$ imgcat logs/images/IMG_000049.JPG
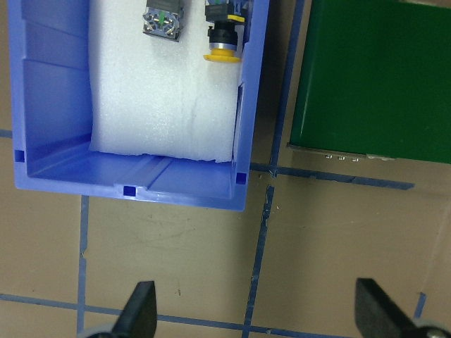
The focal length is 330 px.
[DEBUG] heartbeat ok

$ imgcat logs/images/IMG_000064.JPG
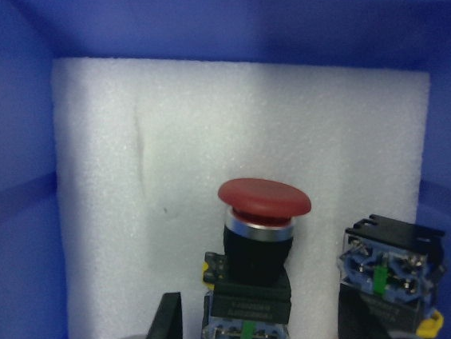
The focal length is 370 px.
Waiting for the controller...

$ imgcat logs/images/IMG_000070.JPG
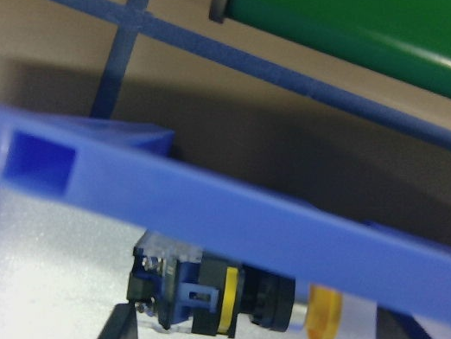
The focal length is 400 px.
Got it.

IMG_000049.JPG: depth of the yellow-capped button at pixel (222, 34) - 13.0 inches.
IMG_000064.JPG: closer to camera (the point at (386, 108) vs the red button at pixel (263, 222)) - The red button at pixel (263, 222).
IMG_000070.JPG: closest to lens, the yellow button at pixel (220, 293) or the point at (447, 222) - The yellow button at pixel (220, 293).
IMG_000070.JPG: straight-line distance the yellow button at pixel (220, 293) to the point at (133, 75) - 4.5 inches.
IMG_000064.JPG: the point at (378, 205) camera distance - 7.1 inches.
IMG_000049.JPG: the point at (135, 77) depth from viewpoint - 14.4 inches.
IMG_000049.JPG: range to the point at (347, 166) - 16.4 inches.
